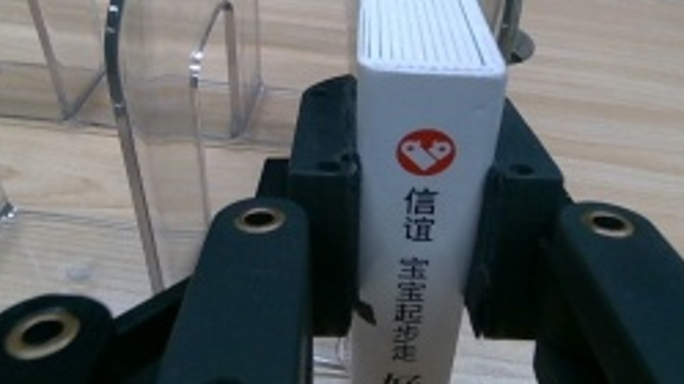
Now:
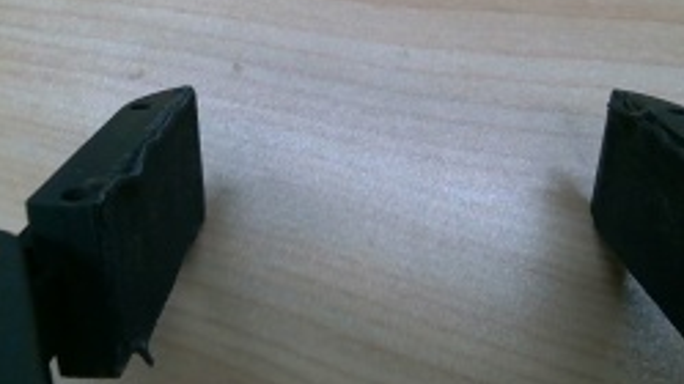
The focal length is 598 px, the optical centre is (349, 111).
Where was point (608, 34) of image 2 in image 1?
out of view
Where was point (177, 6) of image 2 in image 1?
out of view
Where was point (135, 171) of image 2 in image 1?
on the gripper
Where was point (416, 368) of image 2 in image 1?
out of view
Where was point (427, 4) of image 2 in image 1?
out of view
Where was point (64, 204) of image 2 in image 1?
on the gripper
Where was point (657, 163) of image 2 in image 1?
on the gripper
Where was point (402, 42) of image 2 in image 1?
out of view
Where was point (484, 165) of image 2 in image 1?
out of view
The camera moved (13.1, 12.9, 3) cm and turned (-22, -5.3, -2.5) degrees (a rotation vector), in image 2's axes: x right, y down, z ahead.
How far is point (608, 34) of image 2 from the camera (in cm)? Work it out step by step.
Same point in image 1: out of view, so can't triangulate
Depth ~ 12.2 cm
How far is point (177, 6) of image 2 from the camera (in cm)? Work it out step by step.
Same point in image 1: out of view, so can't triangulate
Depth ~ 12.5 cm
